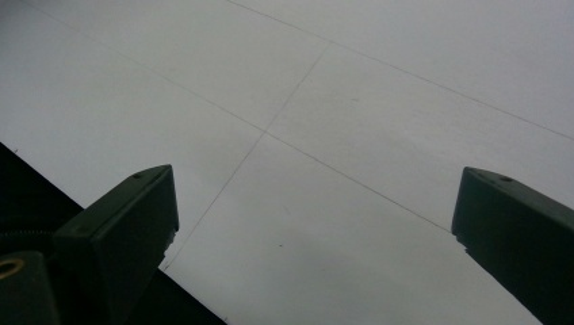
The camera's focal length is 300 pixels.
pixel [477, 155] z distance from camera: 18.7 centimeters
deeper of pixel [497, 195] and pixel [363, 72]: pixel [363, 72]
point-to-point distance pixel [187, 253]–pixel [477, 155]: 19.3 centimeters
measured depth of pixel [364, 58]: 22.3 centimeters
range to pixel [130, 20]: 26.2 centimeters
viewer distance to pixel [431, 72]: 21.3 centimeters
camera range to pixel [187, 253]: 18.0 centimeters
